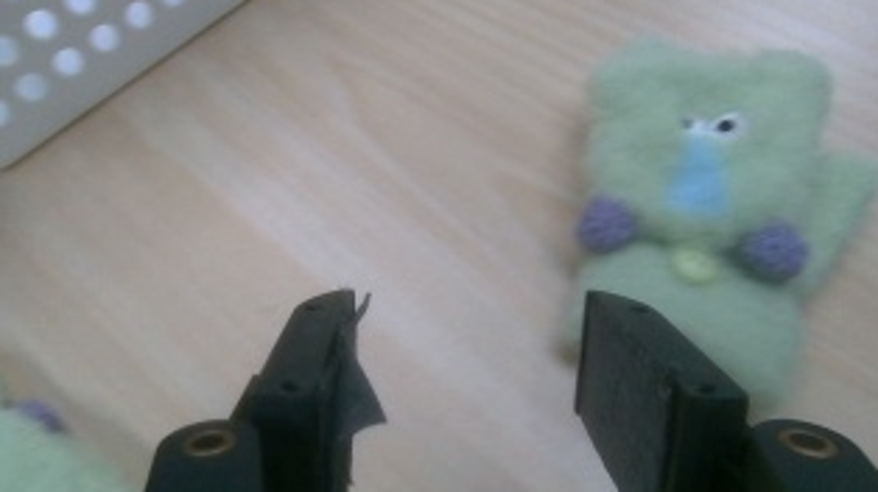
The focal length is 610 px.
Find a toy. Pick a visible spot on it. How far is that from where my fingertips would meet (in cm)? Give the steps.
Where the fingertips would meet: pixel (460, 331), depth ~ 11.2 cm
Toy: pixel (725, 208), depth ~ 16.8 cm
Forward = object depth - fingertip depth = 16.8 - 11.2 = 5.6 cm
Right of the fingertips ~ 7.8 cm
Down from the fingertips ~ -3.1 cm
Straight-line distance = sqrt(forward**2 + right**2 + down**2) = sqrt(5.6**2 + 7.8**2 + (-3.1)**2) = 10.1 cm
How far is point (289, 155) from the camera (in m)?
0.210
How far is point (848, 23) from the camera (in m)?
0.219
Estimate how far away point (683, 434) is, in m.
0.070
